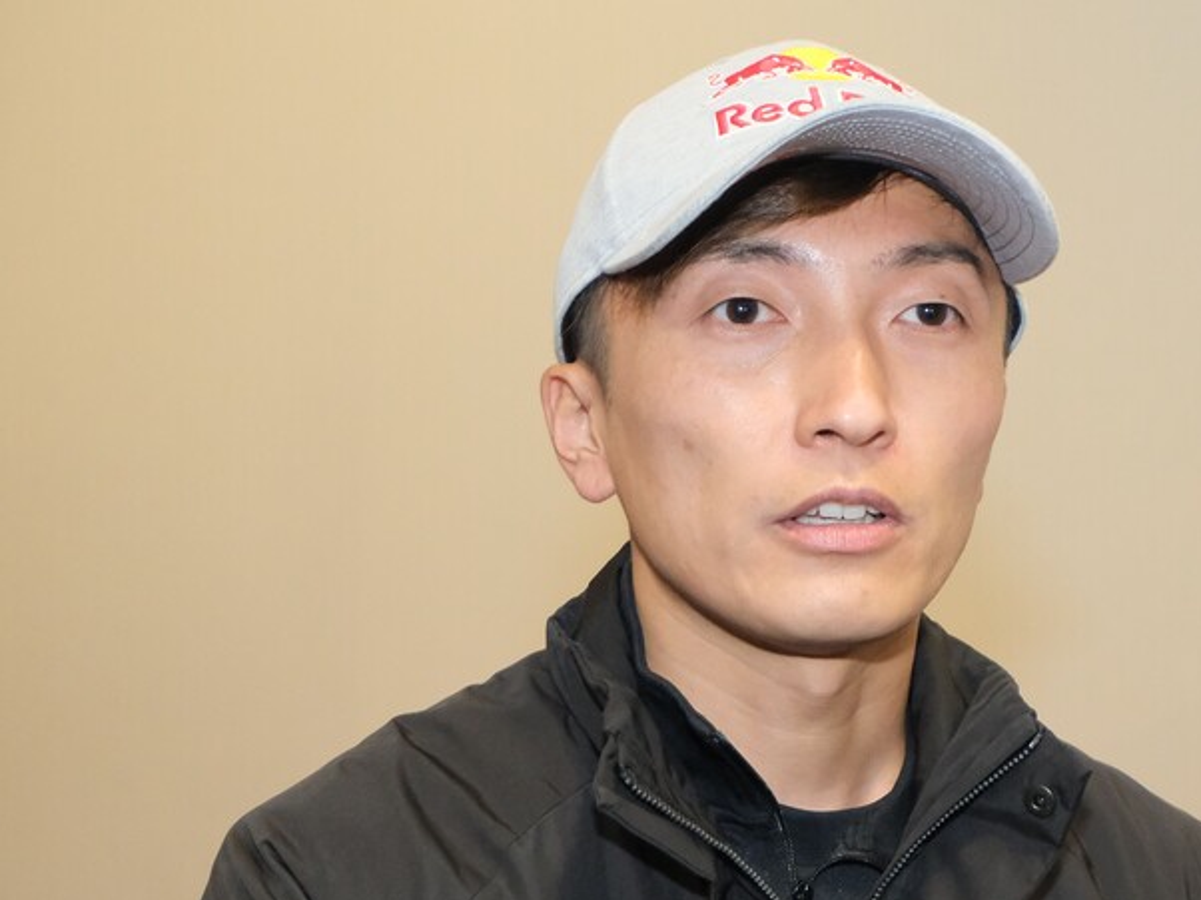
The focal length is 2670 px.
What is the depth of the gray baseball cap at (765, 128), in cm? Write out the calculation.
Endpoints: (561, 251), (1061, 239)
Real size ~ 18.7 cm
Apparent size = sqrt((1061 - 561)**2 + (251 - 239)**2) = 500 px
Depth = focal length * real size / apparent size = 2670 * 18.7 / 500 = 99.9 cm
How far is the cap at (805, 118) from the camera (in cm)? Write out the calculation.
Endpoints: (561, 247), (1058, 234)
Real size ~ 18.6 cm
Apparent size = sqrt((1058 - 561)**2 + (247 - 234)**2) = 497 px
Depth = focal length * real size / apparent size = 2670 * 18.6 / 497 = 99.9 cm
